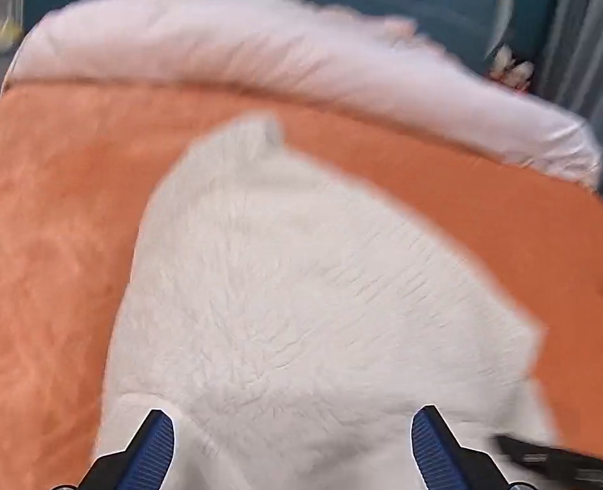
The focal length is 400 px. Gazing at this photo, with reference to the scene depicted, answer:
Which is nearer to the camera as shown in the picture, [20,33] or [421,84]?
[421,84]

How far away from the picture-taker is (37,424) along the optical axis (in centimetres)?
22.0

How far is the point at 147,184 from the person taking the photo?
19.47 inches

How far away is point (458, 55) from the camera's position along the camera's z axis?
1.644 m

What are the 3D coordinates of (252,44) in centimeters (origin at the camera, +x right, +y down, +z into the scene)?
(-10.4, -45.1, 80.5)

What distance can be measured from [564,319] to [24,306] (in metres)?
0.638

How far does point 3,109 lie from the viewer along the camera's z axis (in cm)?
65.1

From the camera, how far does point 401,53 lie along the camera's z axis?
0.877 m

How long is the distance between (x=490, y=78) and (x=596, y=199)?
1047 millimetres

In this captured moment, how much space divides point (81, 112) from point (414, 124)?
2.355 feet

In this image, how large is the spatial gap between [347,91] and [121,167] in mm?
536

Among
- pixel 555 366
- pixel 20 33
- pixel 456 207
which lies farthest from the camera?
pixel 20 33

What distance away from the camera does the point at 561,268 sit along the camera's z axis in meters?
0.573

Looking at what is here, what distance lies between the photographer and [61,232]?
39.0cm

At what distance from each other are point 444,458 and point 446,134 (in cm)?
93.1

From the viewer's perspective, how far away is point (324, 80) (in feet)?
2.763

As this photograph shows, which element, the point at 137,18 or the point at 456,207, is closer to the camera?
the point at 456,207

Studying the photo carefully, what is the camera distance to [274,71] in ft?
2.737

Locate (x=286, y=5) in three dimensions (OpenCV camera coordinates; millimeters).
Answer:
(-42, -780, 1121)

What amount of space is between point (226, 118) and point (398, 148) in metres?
0.340

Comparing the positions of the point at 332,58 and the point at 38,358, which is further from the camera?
the point at 332,58

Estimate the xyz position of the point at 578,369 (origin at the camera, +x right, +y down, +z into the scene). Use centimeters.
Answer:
(34.2, 13.5, 38.5)

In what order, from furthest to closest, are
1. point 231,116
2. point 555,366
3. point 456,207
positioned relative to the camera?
point 231,116
point 456,207
point 555,366
